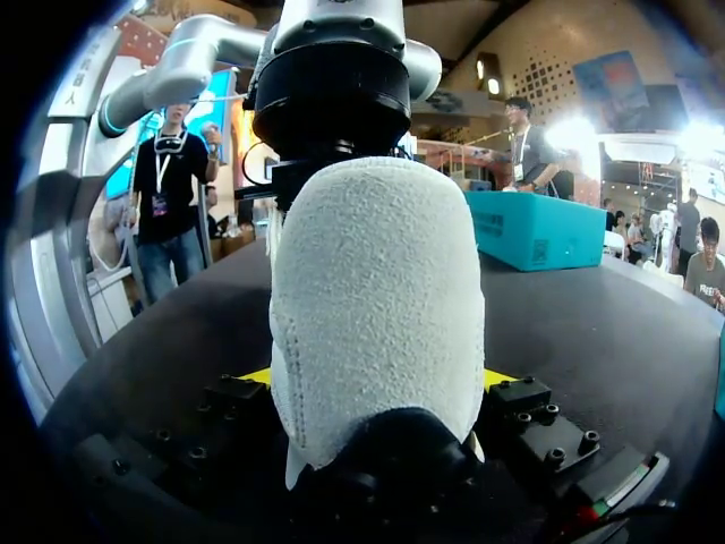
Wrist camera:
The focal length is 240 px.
How far does the camera sit from the spot at x=457, y=154? Tell me briefly.
Around 5.50m.
At what distance from the camera does the spot at x=442, y=155 appear? Tell me briefly.
Looks like 5.61m.
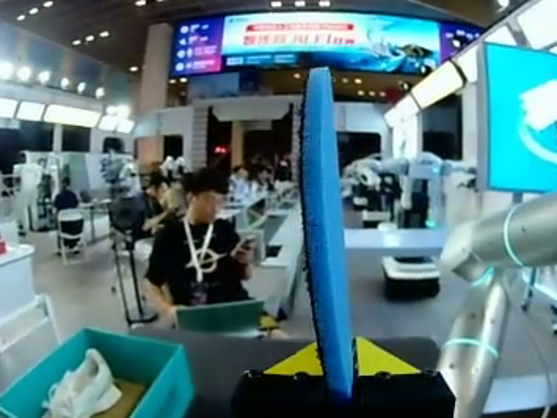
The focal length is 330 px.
How far does the camera sit from the spot at x=276, y=99? Tell me briefly.
Around 6.42m.
At what distance from the camera does the spot at x=110, y=128 appear? Tell me briefly.
Looks like 6.14m.
